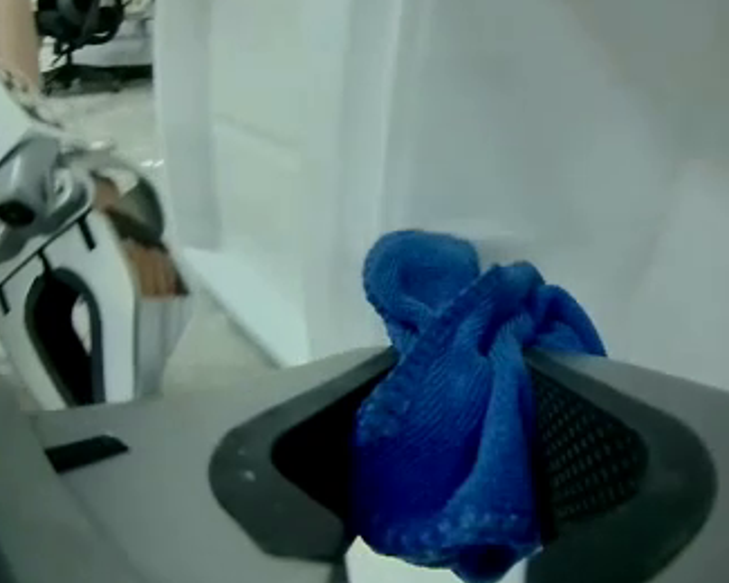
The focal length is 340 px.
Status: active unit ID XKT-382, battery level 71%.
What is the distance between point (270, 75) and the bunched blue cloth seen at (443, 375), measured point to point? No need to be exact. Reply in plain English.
They're about 9 in apart.

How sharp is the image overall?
The image is rather soft and blurry, especially in the background.

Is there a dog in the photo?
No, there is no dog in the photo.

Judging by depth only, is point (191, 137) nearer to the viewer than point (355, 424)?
nope

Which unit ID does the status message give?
The unit ID is XKT-382.

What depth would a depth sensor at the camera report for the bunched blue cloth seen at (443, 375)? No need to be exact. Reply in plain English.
About 4 in from the camera.

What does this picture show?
A crumpled blue cloth sits between the dark, padded jaws of a gripper in front of a pale white surface, with a white and grey device and part of a wheeled chair off to the left.

